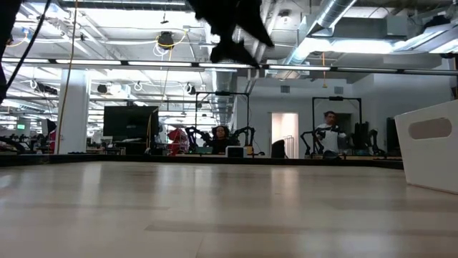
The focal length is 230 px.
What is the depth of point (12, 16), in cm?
40.3
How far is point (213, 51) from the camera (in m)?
0.45
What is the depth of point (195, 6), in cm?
40.7
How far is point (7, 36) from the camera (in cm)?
40.3
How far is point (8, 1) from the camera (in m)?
0.39
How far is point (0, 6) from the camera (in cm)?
37.9
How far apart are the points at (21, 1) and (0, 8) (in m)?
0.04
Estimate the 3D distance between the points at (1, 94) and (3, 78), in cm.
2.8
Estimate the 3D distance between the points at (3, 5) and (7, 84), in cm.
13.0
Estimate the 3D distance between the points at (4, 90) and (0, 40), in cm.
8.4
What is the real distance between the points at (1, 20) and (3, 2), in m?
0.03
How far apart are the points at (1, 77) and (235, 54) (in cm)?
39.9
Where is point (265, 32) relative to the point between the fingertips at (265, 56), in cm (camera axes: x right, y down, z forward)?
-0.5, -2.9, -3.0
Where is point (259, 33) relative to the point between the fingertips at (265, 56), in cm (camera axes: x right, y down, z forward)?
-1.4, -2.6, -3.5
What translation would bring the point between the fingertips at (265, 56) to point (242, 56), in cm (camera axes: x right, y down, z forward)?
-3.8, -1.0, 2.7
